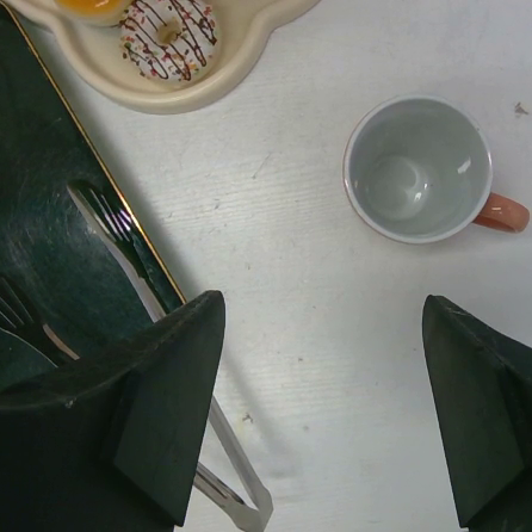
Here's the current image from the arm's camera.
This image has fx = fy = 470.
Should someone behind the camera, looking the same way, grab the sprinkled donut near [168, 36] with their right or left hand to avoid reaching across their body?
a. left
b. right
a
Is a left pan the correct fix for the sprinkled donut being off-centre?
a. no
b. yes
b
